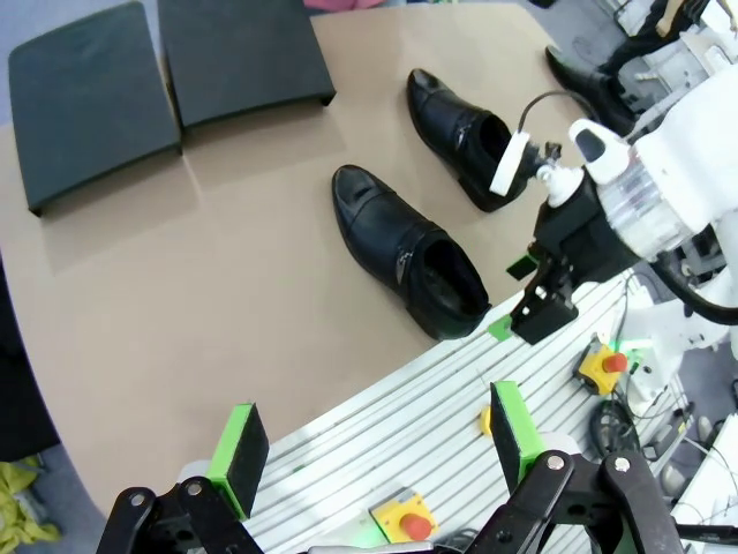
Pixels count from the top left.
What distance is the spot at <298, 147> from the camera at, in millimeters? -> Around 569 mm.
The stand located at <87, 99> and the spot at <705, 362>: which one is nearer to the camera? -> The stand located at <87, 99>.
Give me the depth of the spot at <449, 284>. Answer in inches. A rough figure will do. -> Around 20 in.
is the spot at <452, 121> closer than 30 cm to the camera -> No.
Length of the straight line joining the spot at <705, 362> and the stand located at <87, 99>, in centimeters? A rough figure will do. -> Around 306 cm.
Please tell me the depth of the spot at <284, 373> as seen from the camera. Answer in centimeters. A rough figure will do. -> Around 48 cm.
